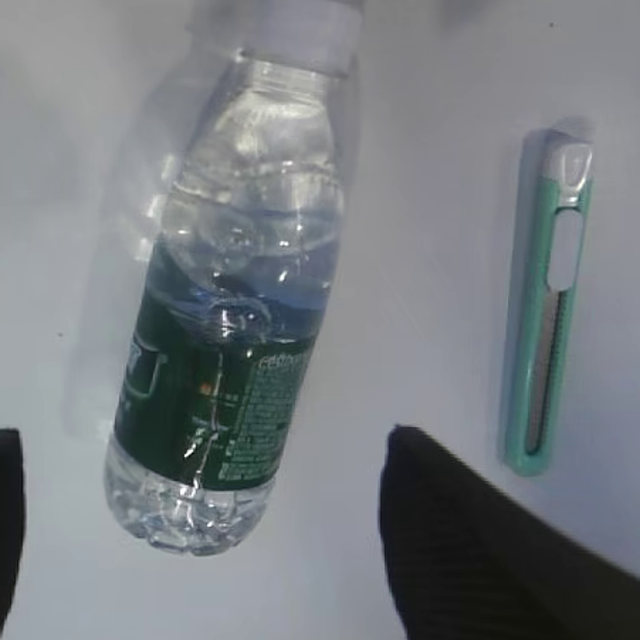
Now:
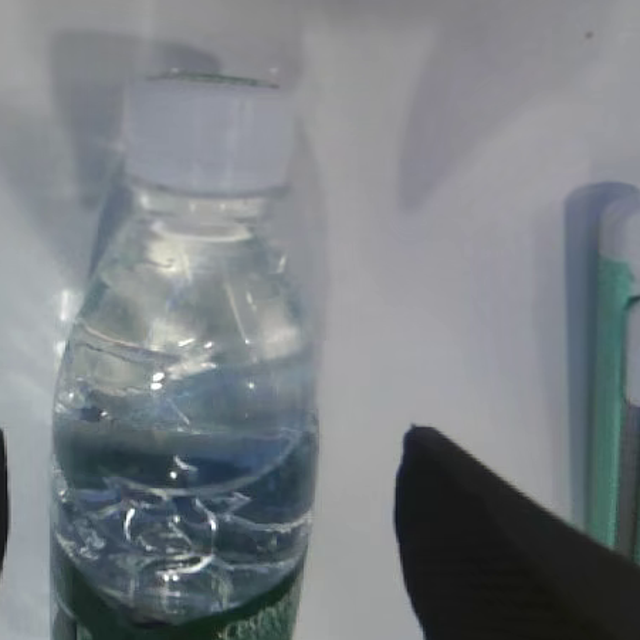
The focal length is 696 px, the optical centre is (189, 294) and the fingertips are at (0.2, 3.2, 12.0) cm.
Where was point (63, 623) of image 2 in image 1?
[142, 363]
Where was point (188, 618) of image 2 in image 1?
[237, 344]
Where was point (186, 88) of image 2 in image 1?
out of view
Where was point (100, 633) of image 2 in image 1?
[174, 356]
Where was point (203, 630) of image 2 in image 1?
[246, 356]
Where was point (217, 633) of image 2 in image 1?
[254, 362]
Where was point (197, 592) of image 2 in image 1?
[247, 327]
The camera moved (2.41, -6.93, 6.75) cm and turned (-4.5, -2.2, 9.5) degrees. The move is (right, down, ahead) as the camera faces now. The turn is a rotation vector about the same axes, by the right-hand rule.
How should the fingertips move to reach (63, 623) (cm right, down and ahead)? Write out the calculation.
Match in image 1: (142, 363)
Lens distortion: small
With the camera's turn undone = (142, 363) rotated by (4.5, 2.2, -9.5) degrees = (176, 313)
Shift in y = 313 - 623 = -310 px
Pixels from centre = 313 - 294 = 19 px
Depth = (focal length * move down - pixels from centre * move ahead) / shift = (696 * (-6.93) - 19 * 6.75) / (-310) = (-4823.28 - 128.25) / (-310) = -4951.53 / (-310) = 16.0 cm
Right of the camera = (x - centre x) * depth / focal length = (63 - 189) * 16.0 / 696 = -2.9 cm
Down from the camera = (y - centre y) * depth / focal length = (623 - 294) * 16.0 / 696 = 7.6 cm
From the fingertips = (right, down, depth) - fingertips = (-2.9, 7.6, 16.0) - (0.2, 3.2, 12.0) = (-3.1, 4.4, 4.0) cm
Is that point where the fingertips would close? no
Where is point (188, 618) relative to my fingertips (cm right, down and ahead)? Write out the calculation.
Match in image 1: (237, 344)
Lens distortion: small
With the camera's turn undone = (237, 344) rotated by (4.5, 2.2, -9.5) degrees = (267, 279)
Shift in y = 279 - 618 = -339 px
Pixels from centre = 279 - 294 = -15 px
Depth = (focal length * move down - pixels from centre * move ahead) / shift = (696 * (-6.93) - (-15) * 6.75) / (-339) = (-4823.28 - (-101.25)) / (-339) = -4722.03 / (-339) = 13.9 cm
Right of the camera = (x - centre x) * depth / focal length = (188 - 189) * 13.9 / 696 = 0.0 cm
Down from the camera = (y - centre y) * depth / focal length = (618 - 294) * 13.9 / 696 = 6.5 cm
From the fingertips = (right, down, depth) - fingertips = (0.0, 6.5, 13.9) - (0.2, 3.2, 12.0) = (-0.2, 3.3, 1.9) cm
Is that point where the fingertips would close? no
